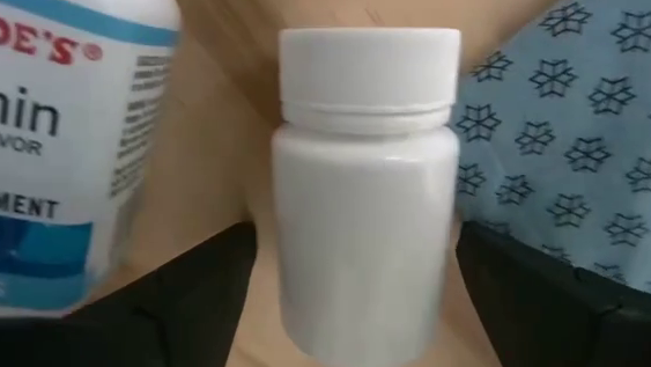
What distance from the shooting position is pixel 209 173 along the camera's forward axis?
11.3 cm

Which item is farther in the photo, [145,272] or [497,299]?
[145,272]

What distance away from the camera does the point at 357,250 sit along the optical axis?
88 millimetres

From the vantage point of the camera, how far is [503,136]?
109 millimetres

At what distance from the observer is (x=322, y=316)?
0.309 ft

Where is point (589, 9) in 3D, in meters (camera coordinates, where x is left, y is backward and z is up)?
(-0.071, -0.100, 0.047)

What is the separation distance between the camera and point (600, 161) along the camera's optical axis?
112 mm

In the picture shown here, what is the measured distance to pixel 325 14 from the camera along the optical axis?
0.339 feet

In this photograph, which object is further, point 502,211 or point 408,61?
point 502,211

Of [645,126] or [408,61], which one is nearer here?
[408,61]

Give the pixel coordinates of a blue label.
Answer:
(53, 109)

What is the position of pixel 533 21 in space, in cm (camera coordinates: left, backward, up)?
(-5.7, -10.1, 4.4)

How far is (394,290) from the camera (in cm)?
9.1

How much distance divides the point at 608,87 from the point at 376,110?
0.247 feet

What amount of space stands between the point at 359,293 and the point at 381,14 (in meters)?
0.074

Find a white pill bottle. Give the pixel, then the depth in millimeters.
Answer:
(363, 191), 83 millimeters

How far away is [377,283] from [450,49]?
0.055m

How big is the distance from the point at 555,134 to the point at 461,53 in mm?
37

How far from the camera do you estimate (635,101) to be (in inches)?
4.16
